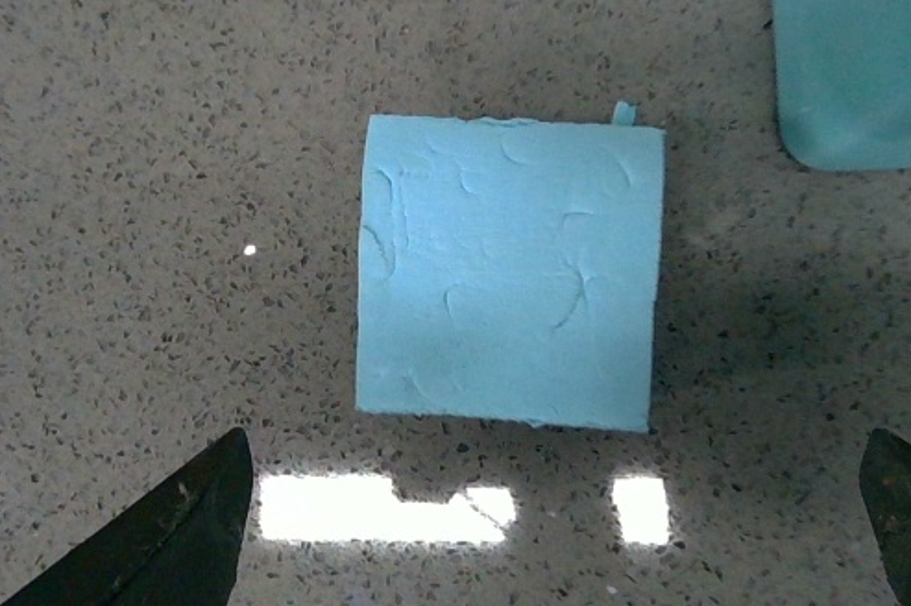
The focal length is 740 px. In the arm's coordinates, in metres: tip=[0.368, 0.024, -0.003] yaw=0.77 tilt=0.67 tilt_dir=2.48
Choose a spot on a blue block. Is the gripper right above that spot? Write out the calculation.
Blue block: pixel (510, 242)
Where the gripper would land: (544, 432)
Offset right in the picture ≈ -0.006 m
Offset up in the picture ≈ 0.035 m
Picture right, in the arm's axes = (cos(yaw), sin(yaw)) = (cos(0.77), sin(0.77)) = (0.718, 0.696)
Picture up, in the arm's axes = (-sin(yaw), cos(yaw)) = (-0.696, 0.718)
Move = offset right · picture right + offset up · picture up = -0.006 · (0.718, 0.696) + 0.035 · (-0.696, 0.718) = (-0.029, 0.021) m
Goal = tip + move = (0.368, 0.024) + (-0.029, 0.021) = (0.339, 0.045) m
Distance to move = √((-0.029)² + 0.021²) = 0.036 m
Lined up (within 0.02 m)? 0.036 ≥ 0.02, so no
